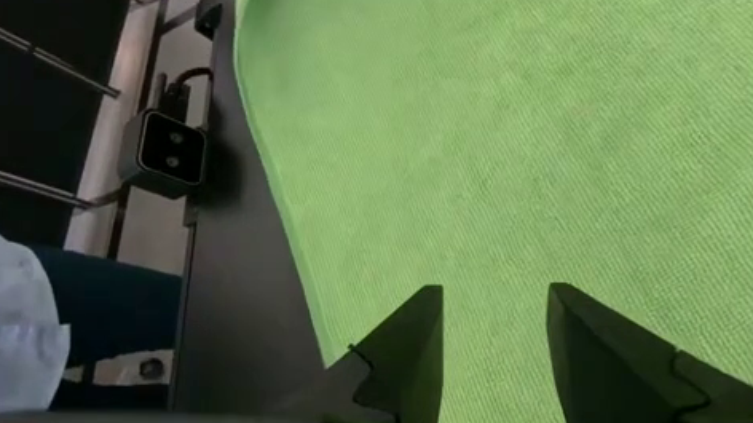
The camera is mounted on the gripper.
Question: Moving forward 4 in along where it's aimed, does the hand stay short of the towel at pixel x=621, y=110?
Answer: Yep

